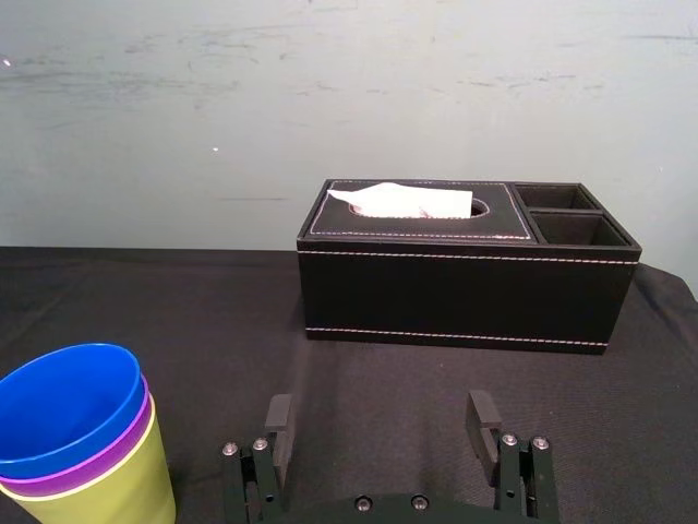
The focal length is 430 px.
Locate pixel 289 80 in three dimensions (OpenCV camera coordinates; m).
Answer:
(-0.096, -0.283, 0.642)

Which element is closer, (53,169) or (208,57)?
(208,57)

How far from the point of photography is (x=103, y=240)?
835mm

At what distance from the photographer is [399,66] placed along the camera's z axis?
0.61 metres

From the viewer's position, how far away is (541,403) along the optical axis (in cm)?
29.9

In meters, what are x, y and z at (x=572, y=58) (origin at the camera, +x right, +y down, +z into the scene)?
(0.298, -0.287, 0.580)

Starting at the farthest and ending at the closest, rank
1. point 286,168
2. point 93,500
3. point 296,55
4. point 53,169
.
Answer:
point 53,169
point 286,168
point 296,55
point 93,500

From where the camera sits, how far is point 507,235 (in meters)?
0.31

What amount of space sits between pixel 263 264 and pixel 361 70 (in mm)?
340

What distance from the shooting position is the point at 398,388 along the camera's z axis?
31.6cm

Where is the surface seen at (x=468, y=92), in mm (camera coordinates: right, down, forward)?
(167, -256, 619)

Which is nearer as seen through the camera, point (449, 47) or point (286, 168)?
point (449, 47)

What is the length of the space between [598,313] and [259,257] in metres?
0.34

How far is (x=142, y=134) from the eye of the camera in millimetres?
713

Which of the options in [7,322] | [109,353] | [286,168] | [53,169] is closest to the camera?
[109,353]

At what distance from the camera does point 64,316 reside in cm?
40.3

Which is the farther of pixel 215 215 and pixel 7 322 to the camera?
pixel 215 215

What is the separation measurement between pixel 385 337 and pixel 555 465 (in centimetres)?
14.9

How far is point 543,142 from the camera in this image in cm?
64.5

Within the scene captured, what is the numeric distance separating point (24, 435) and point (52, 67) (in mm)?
702

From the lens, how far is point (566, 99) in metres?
0.61

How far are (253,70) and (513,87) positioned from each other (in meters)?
0.38

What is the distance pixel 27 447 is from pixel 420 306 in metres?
0.25
